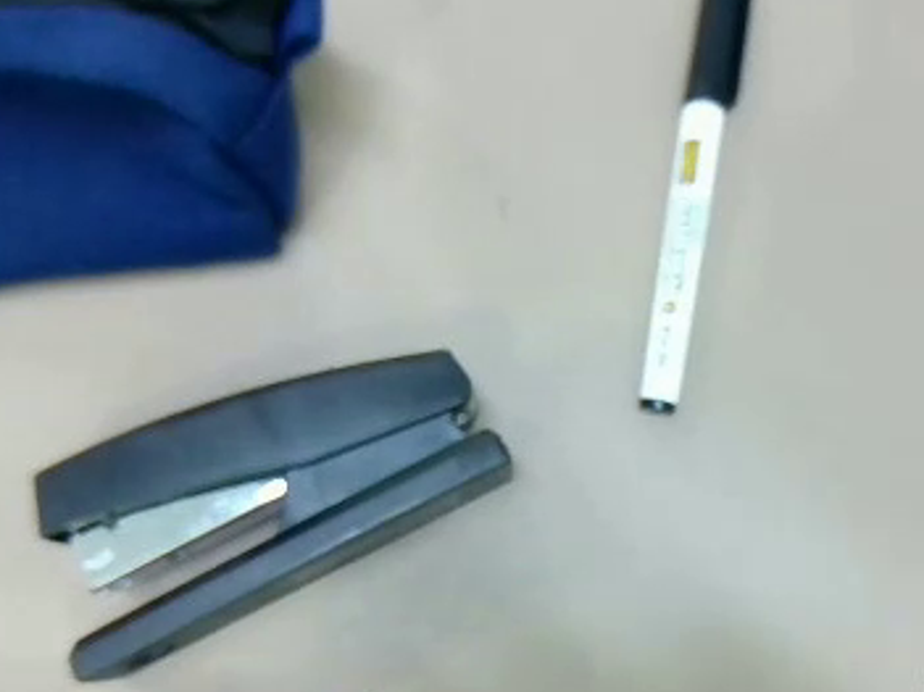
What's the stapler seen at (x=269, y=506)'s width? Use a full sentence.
The estimated width of the stapler seen at (x=269, y=506) is 5.0 centimetres.

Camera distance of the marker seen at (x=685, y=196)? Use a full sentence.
The estimated depth of the marker seen at (x=685, y=196) from the camera is 25.6 centimetres.

